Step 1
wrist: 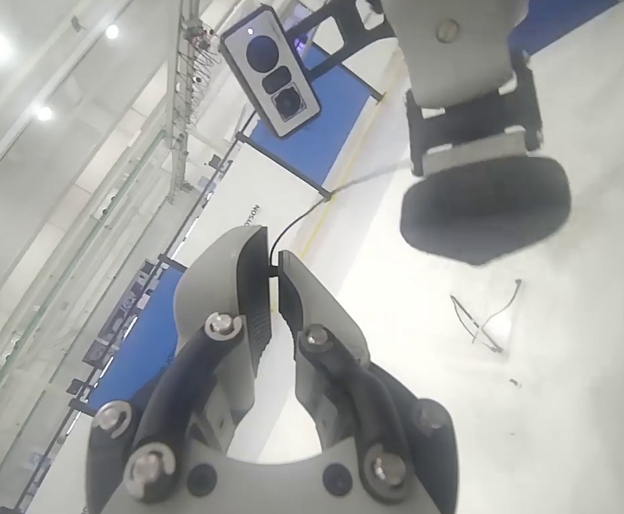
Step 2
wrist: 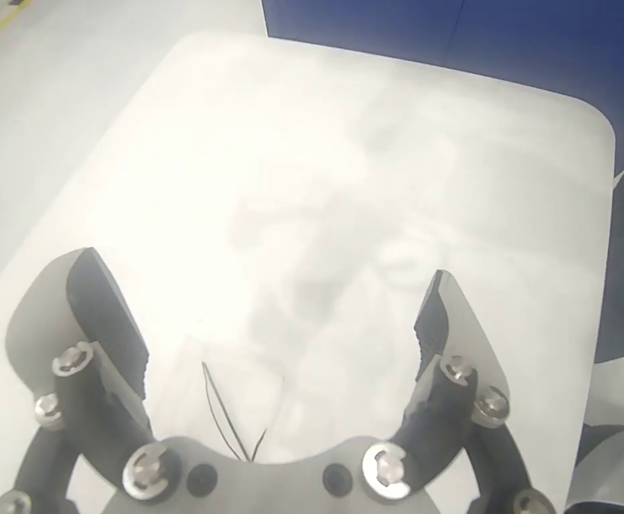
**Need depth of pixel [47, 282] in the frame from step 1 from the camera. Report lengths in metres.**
4.7 m

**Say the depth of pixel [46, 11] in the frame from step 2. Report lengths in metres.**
1.9 m

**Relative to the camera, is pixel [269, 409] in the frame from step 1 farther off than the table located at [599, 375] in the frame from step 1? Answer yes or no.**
yes

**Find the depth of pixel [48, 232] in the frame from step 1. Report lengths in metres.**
4.6 m

